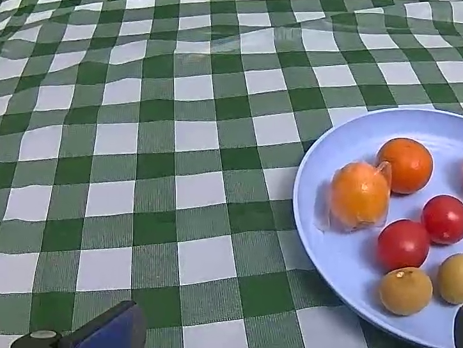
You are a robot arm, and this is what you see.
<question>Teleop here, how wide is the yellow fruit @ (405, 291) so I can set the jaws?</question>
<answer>roughly 29 mm</answer>
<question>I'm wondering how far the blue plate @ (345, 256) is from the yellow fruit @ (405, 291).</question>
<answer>roughly 48 mm</answer>
